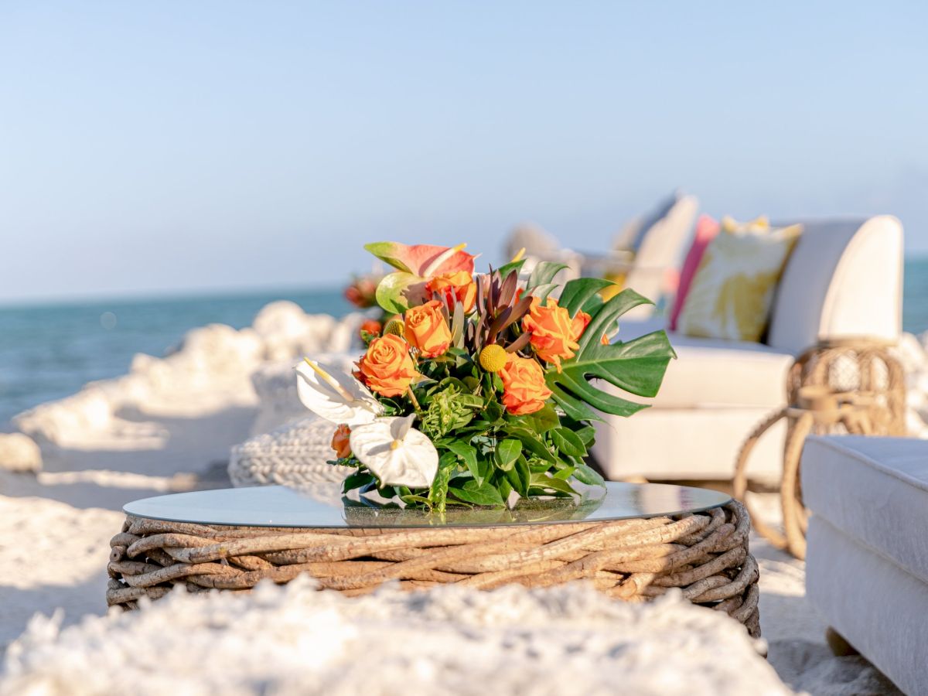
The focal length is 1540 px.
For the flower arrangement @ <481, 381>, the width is 0.49 meters.
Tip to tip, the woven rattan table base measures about 0.85 meters.
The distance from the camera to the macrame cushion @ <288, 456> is 3.02 meters.
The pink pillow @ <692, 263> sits 4.56 meters from the camera.
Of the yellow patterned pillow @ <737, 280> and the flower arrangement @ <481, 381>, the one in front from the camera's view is the flower arrangement.
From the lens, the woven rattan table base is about 2.02 meters away.
